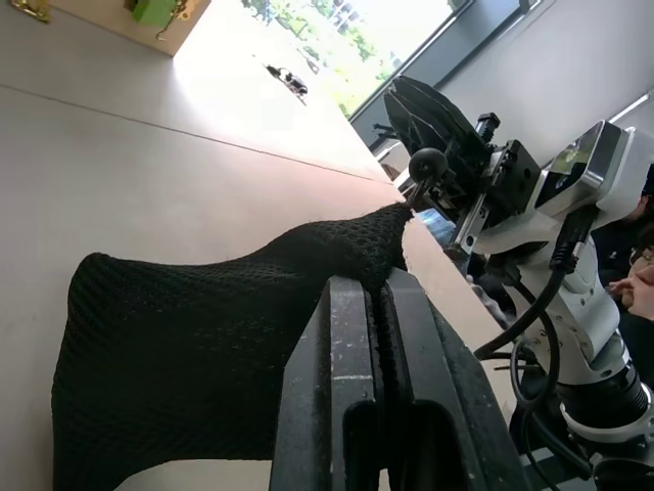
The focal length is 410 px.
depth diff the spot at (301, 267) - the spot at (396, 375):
4.4 cm
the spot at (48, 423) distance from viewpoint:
14.2 cm
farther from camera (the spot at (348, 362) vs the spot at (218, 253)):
the spot at (218, 253)
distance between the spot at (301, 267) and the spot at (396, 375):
5.0 cm
